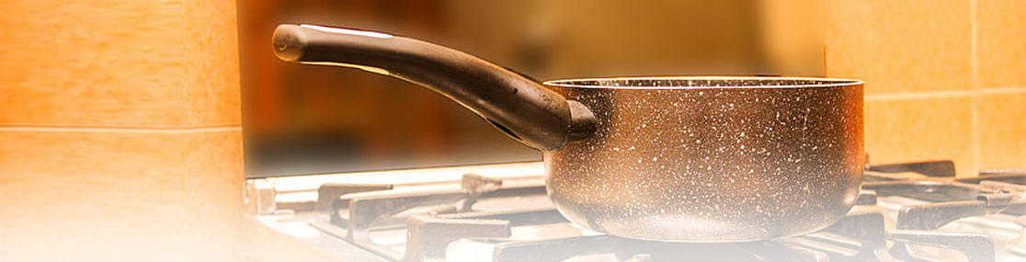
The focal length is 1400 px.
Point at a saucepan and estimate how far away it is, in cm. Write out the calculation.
Location: (646, 136)
Edges: (277, 53), (856, 185)
Size in the image = √((856 − 277)² + (185 − 53)²) = 594 px
True size ≈ 29.3 cm
Depth = focal length × true size ÷ size in the image = 1400 × 29.3 ÷ 594 = 69.1 cm
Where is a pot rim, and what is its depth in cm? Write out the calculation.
Location: (622, 79)
Edges: (546, 82), (860, 82)
Size in the image = 860 − 546 = 314 px
True size ≈ 17.8 cm
Depth = focal length × true size ÷ size in the image = 1400 × 17.8 ÷ 314 = 79.4 cm
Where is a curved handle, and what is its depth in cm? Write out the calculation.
Location: (447, 77)
Edges: (277, 28), (594, 127)
Size in the image = √((594 − 277)² + (127 − 28)²) = 332 px
True size ≈ 15.9 cm
Depth = focal length × true size ÷ size in the image = 1400 × 15.9 ÷ 332 = 67.0 cm
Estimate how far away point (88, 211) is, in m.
1.032
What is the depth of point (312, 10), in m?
1.076
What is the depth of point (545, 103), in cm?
69.0
